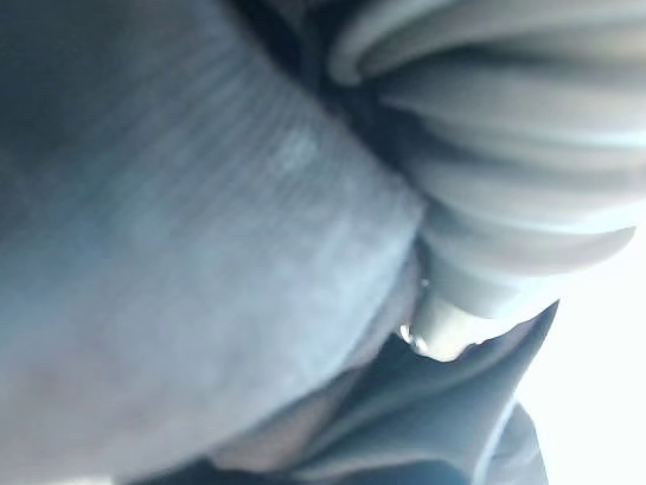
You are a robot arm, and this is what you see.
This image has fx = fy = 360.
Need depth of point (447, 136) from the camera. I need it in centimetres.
7.3 centimetres, roughly.
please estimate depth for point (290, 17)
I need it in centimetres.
Roughly 6.6 centimetres from the viewpoint.
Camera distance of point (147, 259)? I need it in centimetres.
I'd estimate 7.4 centimetres.
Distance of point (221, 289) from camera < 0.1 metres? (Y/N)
Y
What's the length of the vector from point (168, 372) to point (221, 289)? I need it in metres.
The distance is about 0.022 metres.
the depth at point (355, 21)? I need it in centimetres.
Close to 6.2 centimetres.
